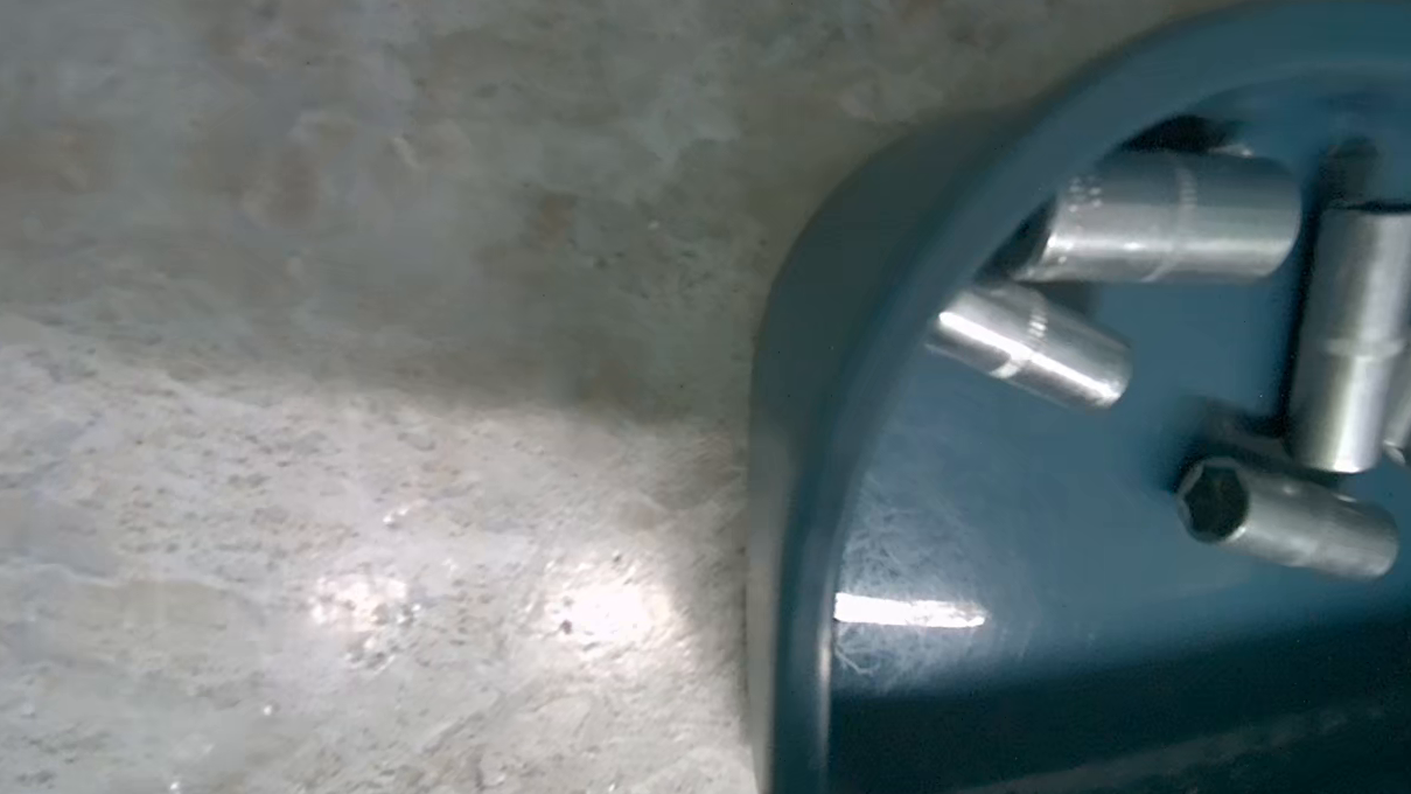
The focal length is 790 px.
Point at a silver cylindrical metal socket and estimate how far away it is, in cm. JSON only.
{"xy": [1276, 516], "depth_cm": 14.9}
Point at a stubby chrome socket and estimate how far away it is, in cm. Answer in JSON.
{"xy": [1027, 341], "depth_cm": 12.4}
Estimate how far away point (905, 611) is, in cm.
14.8
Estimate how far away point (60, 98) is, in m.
0.097
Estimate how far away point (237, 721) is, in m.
0.129
